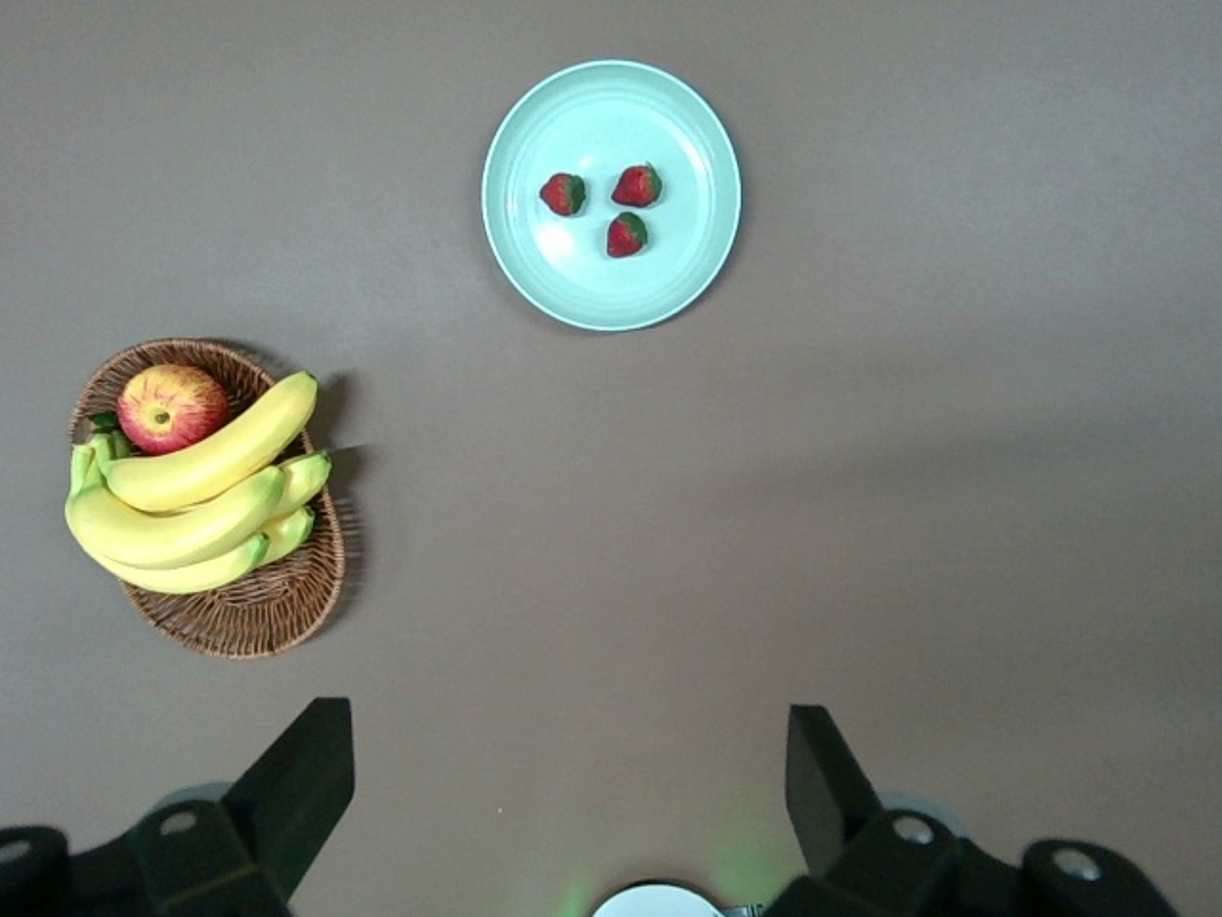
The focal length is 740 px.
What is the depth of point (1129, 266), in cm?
59.3
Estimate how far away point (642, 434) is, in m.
0.628
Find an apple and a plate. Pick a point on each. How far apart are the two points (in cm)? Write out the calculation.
Apple: at (168, 405), depth ≈ 55.7 cm
Plate: at (611, 297), depth ≈ 59.4 cm
Gap in the image plane ≈ 34.8 cm
Depth gap = 59.4 - 55.7 = 3.7 cm
Total distance = √(gap in the image plane² + depth gap²) = √(34.8² + 3.7²) = 35.0 cm
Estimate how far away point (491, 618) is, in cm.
66.5
